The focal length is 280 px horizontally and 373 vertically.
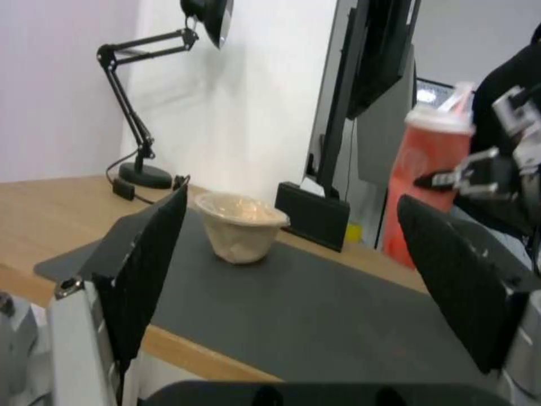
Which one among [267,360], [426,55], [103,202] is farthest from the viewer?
[426,55]

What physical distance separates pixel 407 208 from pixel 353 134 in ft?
9.533

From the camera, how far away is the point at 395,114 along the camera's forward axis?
178.2 centimetres

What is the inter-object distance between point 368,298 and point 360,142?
1761 mm

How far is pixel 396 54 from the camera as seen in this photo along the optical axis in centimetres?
82.7

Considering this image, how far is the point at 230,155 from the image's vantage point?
955 millimetres

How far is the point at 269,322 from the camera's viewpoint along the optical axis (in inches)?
14.17

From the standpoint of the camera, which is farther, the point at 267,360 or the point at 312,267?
the point at 312,267

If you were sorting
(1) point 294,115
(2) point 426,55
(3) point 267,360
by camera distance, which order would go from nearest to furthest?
(3) point 267,360, (1) point 294,115, (2) point 426,55

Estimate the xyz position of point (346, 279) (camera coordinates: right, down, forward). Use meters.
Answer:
(0.159, 0.118, 0.565)

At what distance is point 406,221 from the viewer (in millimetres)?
126

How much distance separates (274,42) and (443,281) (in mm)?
908

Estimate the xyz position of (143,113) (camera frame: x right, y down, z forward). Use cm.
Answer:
(-45.6, -24.7, 100.2)

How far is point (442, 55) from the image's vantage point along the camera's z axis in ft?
8.539

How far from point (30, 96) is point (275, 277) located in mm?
765

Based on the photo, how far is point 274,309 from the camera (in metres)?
0.390

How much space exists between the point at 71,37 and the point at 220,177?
0.521 meters

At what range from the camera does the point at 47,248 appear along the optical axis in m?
0.369

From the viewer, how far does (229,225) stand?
16.88 inches

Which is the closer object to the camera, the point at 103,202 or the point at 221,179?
the point at 103,202

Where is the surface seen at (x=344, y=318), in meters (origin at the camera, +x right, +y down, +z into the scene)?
(0.116, 0.132, 0.421)

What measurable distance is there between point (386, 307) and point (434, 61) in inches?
109.53
